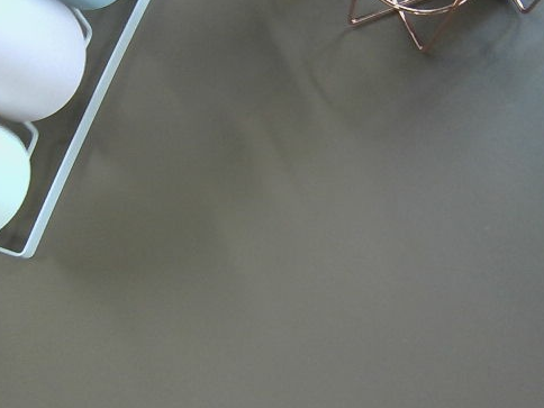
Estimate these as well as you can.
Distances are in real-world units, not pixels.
Prompt: Point (371,175) to point (200,298), how far? Use a full sentence.
Response: The distance of point (371,175) from point (200,298) is about 15.6cm.

Prompt: Is point (307,269) less than 64cm from the camera? Answer yes or no.
Response: Yes

Prompt: Let me check the distance from point (2,380) to point (508,218). Use a full sentence.
Response: The distance from point (2,380) to point (508,218) is 37.6cm.

Prompt: How much distance separates the camera from point (2,380)? Use a full sentence.
Response: The photo places point (2,380) at a depth of 35.3cm.

Prompt: How far is point (491,50) away from point (497,379)? Use a full sentence.
Response: The real-world distance between point (491,50) and point (497,379) is approximately 25.2cm.

Prompt: From this vantage point, how far off is point (371,175)? Use a full sentence.
Response: Looking through the camera, point (371,175) is about 39.6cm away.

Prompt: How far is point (200,298) from me, looking through this camera? Use a full sentence.
Response: The distance between the lens and point (200,298) is 37.1cm.

Prompt: camera to point (508,218) distance pls
Use a full sentence.
Response: The depth of point (508,218) is 39.0cm.

